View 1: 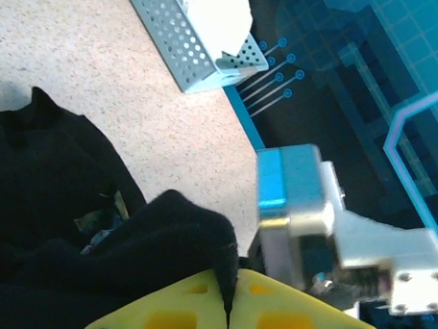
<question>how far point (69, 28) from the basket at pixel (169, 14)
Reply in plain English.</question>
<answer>The 3D distance between point (69, 28) and the basket at pixel (169, 14) comes to 16.1 centimetres.</answer>
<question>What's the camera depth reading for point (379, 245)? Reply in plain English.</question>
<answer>Looking through the camera, point (379, 245) is about 10.7 centimetres away.</answer>
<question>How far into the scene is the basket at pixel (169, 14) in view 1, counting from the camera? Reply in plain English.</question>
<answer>The basket at pixel (169, 14) in view 1 lies at roughly 58.8 centimetres from the camera.</answer>
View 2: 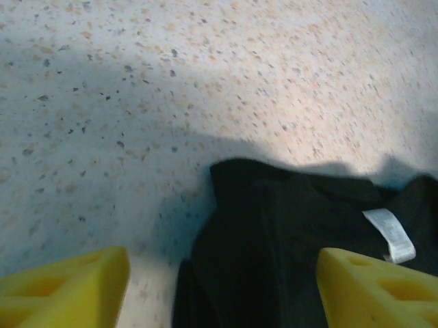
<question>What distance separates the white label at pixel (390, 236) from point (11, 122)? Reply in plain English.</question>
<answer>Measured point to point, the white label at pixel (390, 236) and point (11, 122) are 18.6 centimetres apart.</answer>
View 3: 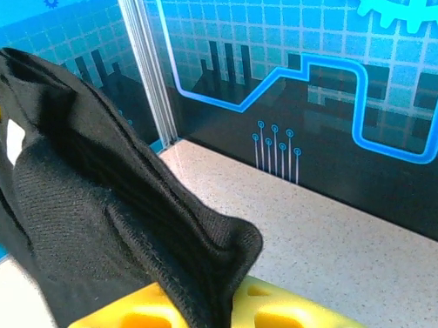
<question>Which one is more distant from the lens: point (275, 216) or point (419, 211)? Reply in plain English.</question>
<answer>Seen from the camera, of point (275, 216) and point (419, 211) the further one is point (275, 216).</answer>
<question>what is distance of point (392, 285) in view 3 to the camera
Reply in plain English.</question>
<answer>The depth of point (392, 285) in view 3 is 54.2 centimetres.</answer>
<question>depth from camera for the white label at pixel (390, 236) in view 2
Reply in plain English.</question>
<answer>The photo places the white label at pixel (390, 236) in view 2 at a depth of 14.1 centimetres.</answer>
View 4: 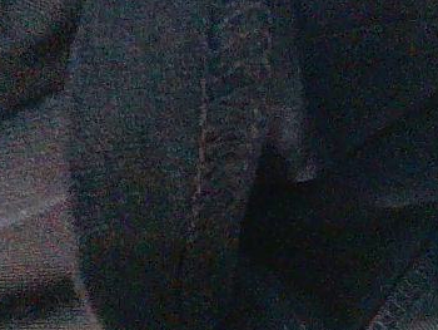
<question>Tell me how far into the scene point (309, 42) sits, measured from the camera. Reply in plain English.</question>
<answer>The photo places point (309, 42) at a depth of 9.6 centimetres.</answer>
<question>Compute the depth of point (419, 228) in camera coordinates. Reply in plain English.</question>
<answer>Measured from the camera, point (419, 228) is 10.1 centimetres away.</answer>
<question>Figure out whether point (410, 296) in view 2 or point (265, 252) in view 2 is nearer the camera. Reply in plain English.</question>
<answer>Between point (265, 252) in view 2 and point (410, 296) in view 2, the one closer to the camera is point (410, 296) in view 2.</answer>
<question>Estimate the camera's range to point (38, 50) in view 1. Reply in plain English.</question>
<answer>The camera is separated from point (38, 50) in view 1 by 44.4 centimetres.</answer>
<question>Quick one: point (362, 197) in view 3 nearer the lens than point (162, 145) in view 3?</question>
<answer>yes</answer>
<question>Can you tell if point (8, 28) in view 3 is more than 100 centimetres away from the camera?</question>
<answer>no</answer>
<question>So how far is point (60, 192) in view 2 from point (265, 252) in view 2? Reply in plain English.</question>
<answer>The segment joining point (60, 192) in view 2 and point (265, 252) in view 2 has a length of 8.6 centimetres.</answer>
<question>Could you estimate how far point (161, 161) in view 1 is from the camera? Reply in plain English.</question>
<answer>The camera is separated from point (161, 161) in view 1 by 52.1 centimetres.</answer>
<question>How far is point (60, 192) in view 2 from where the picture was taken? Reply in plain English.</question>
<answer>The estimated depth of point (60, 192) in view 2 from the camera is 10.8 centimetres.</answer>
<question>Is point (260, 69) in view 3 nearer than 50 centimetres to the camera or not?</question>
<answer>no</answer>
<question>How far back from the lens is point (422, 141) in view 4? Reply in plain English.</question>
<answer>Seen from the camera, point (422, 141) in view 4 lies at a depth of 9.9 centimetres.</answer>
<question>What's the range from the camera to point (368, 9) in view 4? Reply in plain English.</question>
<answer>Point (368, 9) in view 4 is at a depth of 9.5 centimetres.</answer>
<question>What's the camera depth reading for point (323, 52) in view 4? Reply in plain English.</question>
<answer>The range from the camera to point (323, 52) in view 4 is 9.7 centimetres.</answer>
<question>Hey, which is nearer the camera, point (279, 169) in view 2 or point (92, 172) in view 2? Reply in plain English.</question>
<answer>Comparing point (279, 169) in view 2 and point (92, 172) in view 2, the smaller distance from the camera belongs to point (92, 172) in view 2.</answer>
